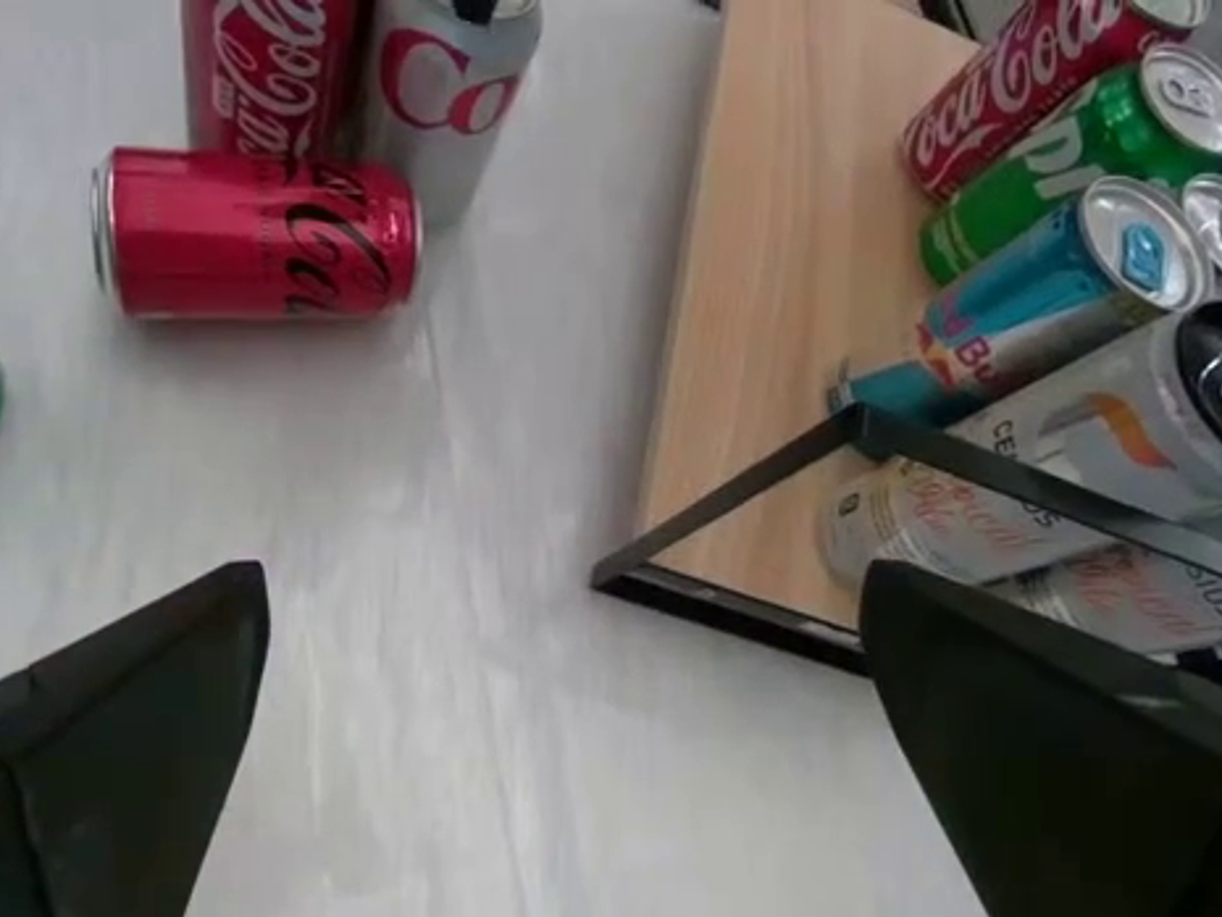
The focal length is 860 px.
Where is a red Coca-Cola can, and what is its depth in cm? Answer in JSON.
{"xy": [237, 237], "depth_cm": 32.0}
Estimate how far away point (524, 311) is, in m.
0.418
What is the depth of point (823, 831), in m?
0.363
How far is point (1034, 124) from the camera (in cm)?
39.7
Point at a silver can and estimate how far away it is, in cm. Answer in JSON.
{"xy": [448, 61], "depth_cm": 31.9}
